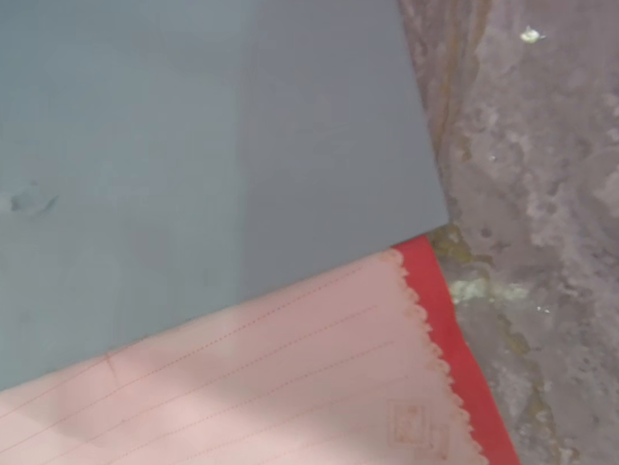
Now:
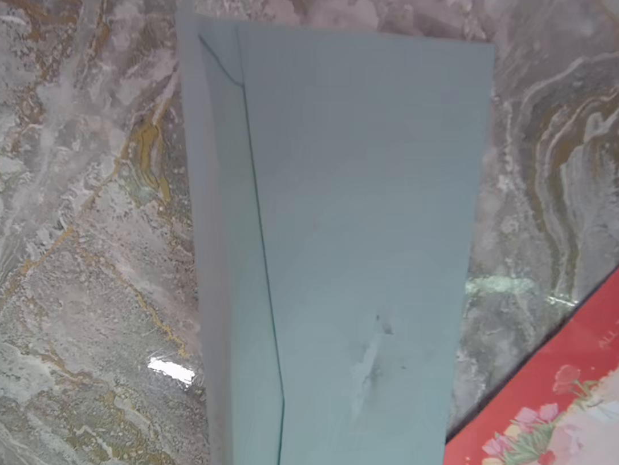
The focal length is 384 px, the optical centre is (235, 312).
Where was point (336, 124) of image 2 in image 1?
out of view
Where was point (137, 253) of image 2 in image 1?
out of view
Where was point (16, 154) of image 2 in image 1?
out of view
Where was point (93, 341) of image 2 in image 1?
out of view
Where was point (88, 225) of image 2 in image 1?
out of view
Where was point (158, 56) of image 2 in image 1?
out of view
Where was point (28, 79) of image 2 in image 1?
out of view
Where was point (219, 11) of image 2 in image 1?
out of view
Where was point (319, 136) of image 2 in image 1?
out of view
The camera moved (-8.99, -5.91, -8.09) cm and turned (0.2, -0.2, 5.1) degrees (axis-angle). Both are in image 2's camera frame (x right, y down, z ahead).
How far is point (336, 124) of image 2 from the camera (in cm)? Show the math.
Match in image 1: out of view, so can't triangulate
Estimated depth ~ 14.2 cm
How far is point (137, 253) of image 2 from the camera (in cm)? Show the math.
Match in image 1: out of view, so can't triangulate
Estimated depth ~ 16.8 cm
